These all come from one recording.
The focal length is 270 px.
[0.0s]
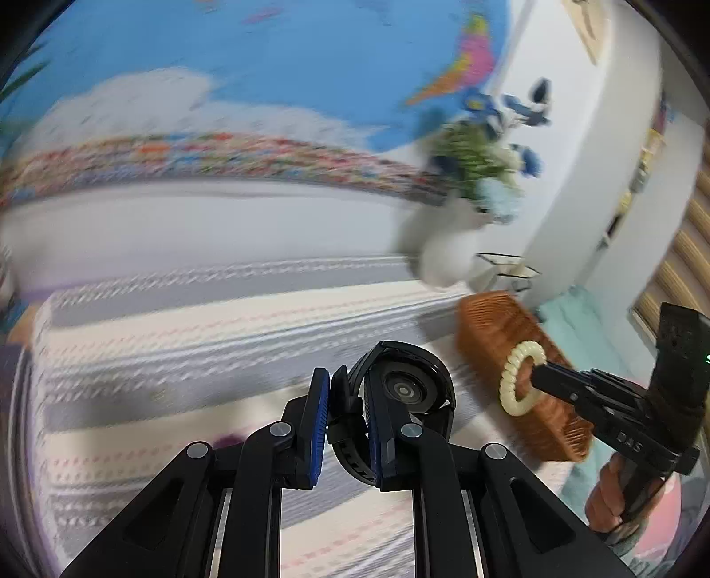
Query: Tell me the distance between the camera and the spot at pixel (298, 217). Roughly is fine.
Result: Estimated at 37 centimetres.
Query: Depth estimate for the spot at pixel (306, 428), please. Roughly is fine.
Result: Maybe 8 centimetres.
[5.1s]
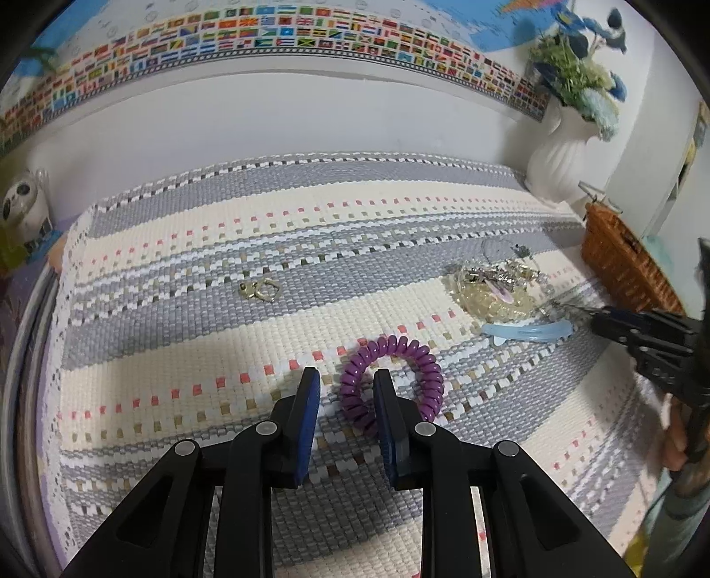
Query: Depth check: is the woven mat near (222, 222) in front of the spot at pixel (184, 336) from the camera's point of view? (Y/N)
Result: N
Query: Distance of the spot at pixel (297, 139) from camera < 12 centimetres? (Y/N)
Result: N
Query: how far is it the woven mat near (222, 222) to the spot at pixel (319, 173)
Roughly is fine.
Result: Roughly 11 centimetres.
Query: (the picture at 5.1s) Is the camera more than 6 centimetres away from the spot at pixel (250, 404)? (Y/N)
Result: Y
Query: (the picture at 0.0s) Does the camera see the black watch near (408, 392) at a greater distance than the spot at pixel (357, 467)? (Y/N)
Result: Y
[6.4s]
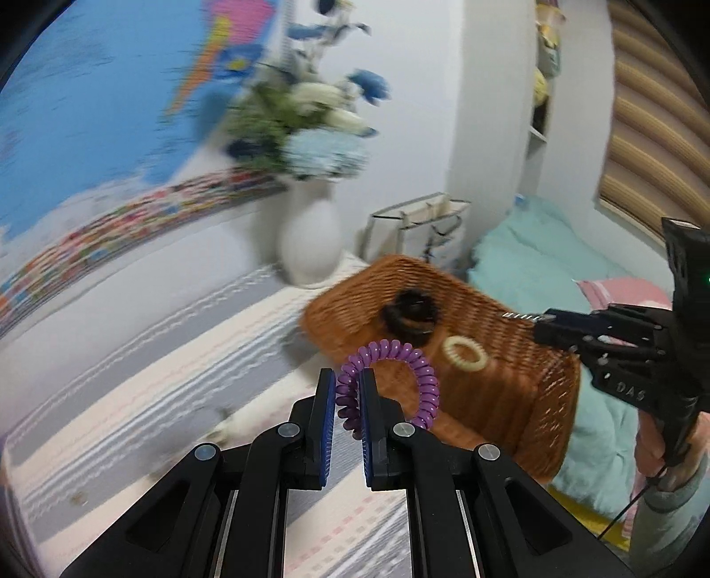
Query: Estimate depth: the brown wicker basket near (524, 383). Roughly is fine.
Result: About 27 centimetres from the camera.
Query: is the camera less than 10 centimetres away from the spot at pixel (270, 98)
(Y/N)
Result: N
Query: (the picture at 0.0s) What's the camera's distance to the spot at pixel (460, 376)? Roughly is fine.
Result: Around 34 centimetres.
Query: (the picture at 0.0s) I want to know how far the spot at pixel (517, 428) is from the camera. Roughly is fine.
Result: I'd estimate 29 centimetres.
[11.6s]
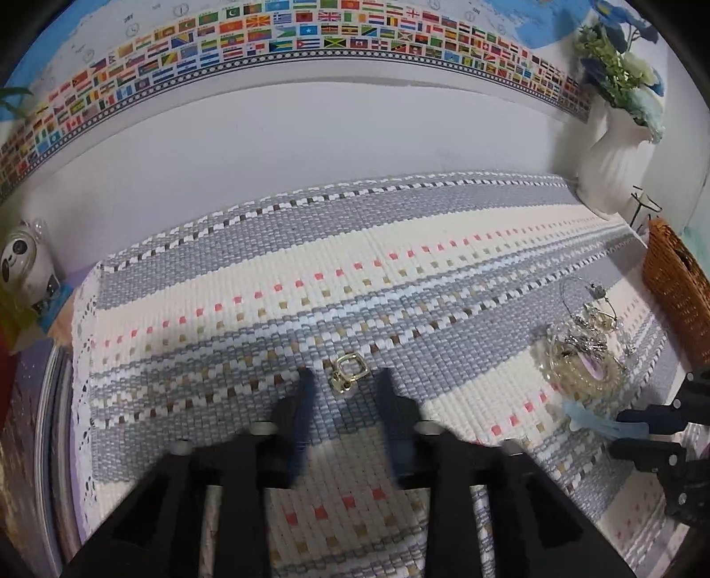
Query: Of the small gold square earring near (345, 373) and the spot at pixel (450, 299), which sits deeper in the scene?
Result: Probably the spot at pixel (450, 299).
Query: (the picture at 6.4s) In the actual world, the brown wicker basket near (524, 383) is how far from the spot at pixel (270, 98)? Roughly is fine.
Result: Roughly 48 centimetres in a straight line.
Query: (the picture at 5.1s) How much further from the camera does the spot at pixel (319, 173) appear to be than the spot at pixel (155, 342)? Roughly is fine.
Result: Roughly 11 centimetres.
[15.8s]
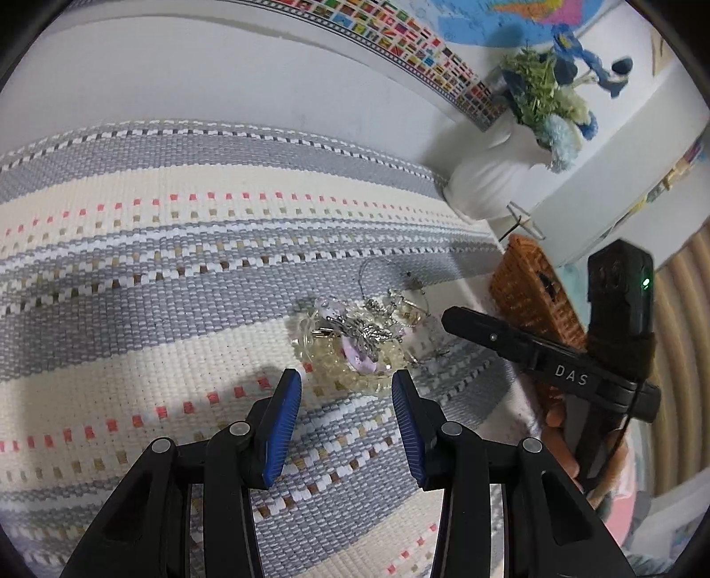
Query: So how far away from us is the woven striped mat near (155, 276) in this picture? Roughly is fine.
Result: Roughly 12 centimetres from the viewpoint.
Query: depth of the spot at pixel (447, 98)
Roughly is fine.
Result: Looks like 27 centimetres.
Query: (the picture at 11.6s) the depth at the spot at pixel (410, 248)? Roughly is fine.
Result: 19 centimetres or so.
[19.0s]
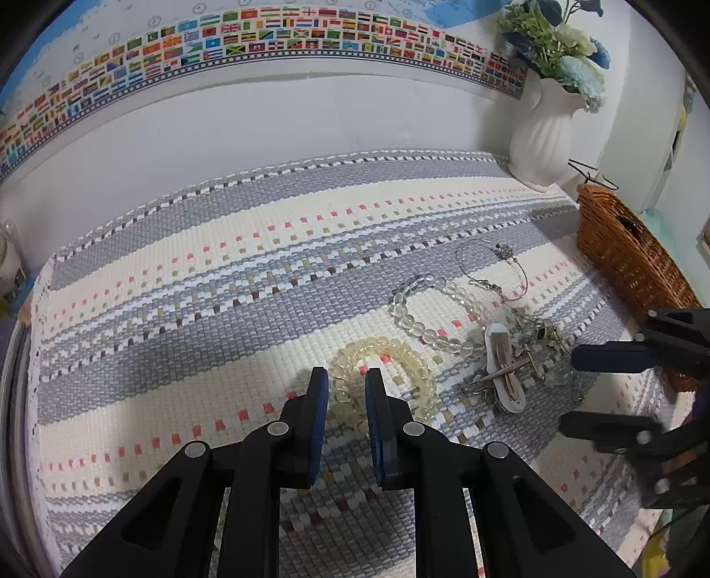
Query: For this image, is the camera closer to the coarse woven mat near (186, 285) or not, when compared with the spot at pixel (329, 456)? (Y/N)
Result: N
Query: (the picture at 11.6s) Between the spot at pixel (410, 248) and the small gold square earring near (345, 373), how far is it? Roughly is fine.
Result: 10 centimetres
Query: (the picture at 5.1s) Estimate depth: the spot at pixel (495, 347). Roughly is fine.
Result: Roughly 16 centimetres from the viewpoint.
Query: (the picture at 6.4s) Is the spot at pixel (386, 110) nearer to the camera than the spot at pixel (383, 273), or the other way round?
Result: The closer one is the spot at pixel (383, 273).
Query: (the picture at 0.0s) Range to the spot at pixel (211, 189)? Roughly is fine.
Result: 28 centimetres from the camera.
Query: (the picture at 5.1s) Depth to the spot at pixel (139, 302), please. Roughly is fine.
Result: Approximately 14 centimetres.
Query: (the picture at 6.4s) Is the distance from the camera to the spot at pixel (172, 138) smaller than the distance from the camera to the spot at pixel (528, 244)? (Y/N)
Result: Y
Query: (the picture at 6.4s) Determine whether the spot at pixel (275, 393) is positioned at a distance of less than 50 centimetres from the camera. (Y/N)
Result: Y
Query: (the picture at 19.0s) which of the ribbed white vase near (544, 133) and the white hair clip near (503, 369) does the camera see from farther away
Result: The ribbed white vase.
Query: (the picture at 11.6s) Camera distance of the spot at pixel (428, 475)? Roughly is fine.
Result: Roughly 6 centimetres.
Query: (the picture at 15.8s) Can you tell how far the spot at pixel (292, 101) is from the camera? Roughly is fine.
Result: It's about 21 centimetres away.
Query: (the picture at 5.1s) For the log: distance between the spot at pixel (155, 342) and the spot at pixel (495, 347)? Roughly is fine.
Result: About 21 centimetres, straight-line.
